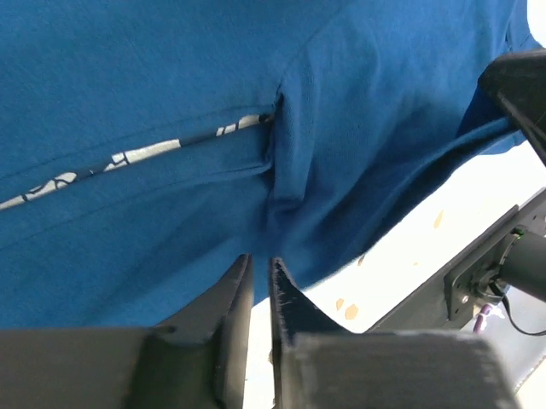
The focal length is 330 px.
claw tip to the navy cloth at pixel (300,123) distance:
0.064 meters
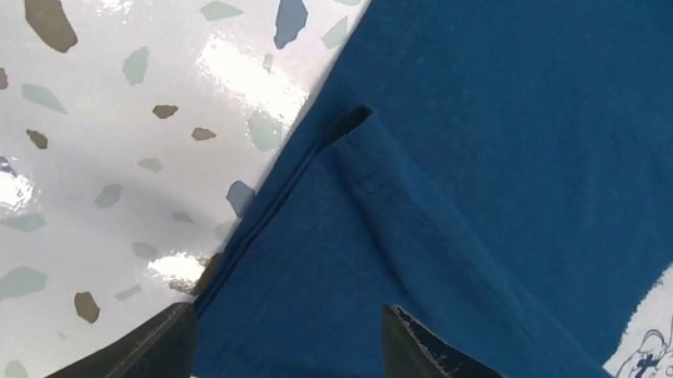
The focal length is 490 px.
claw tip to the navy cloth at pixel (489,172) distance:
0.146 meters
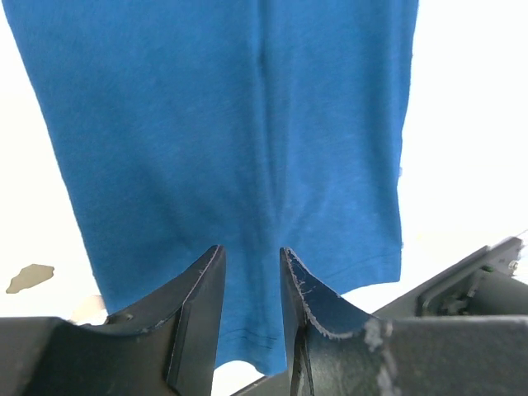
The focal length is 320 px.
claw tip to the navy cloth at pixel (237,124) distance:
0.065 meters
